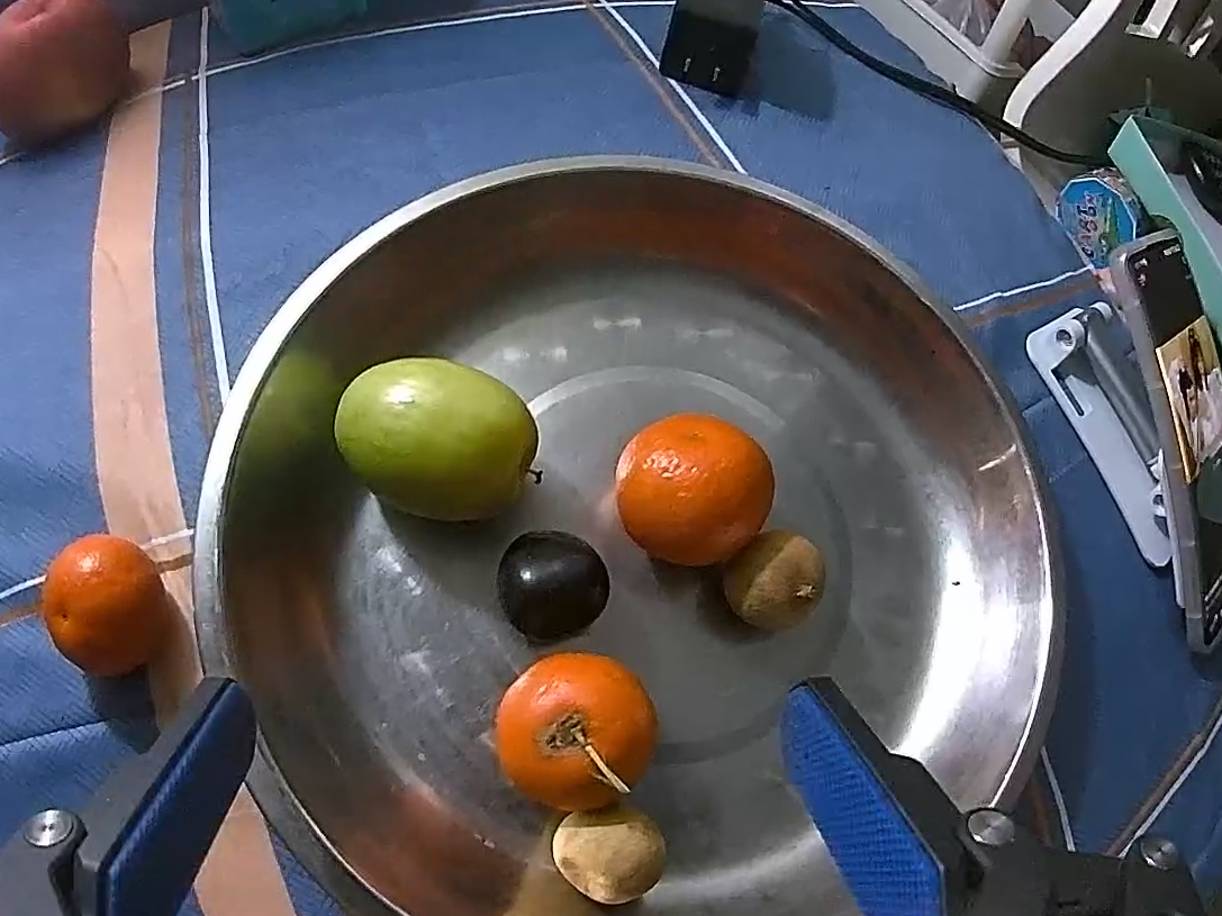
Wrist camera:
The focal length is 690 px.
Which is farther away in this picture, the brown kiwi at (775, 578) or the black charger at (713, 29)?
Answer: black charger
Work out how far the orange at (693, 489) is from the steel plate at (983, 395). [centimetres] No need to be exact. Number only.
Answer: 11
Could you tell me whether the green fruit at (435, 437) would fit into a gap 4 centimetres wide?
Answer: no
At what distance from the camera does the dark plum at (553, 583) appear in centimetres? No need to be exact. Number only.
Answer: 16
